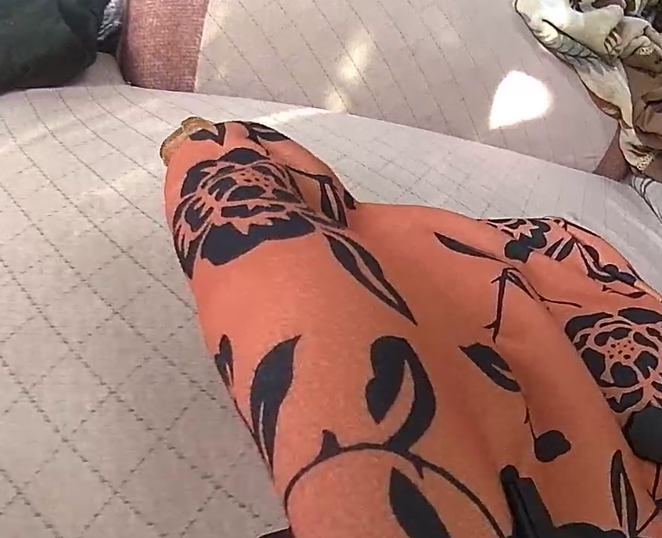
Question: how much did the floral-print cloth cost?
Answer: can't tell from a photo

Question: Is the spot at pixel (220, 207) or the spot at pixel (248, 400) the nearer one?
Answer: the spot at pixel (248, 400)

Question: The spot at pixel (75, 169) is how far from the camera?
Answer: 36.3 cm

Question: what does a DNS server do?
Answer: translates domain names to IP addresses

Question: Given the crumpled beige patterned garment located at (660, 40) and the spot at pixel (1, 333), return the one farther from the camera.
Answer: the crumpled beige patterned garment located at (660, 40)

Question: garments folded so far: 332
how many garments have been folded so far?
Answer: 332 garments

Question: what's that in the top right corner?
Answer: crumpled beige patterned fabric

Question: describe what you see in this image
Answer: An orange garment with a black floral print lies across a pale couch with a diamond pattern, with other fabric bunched up in the top corners.

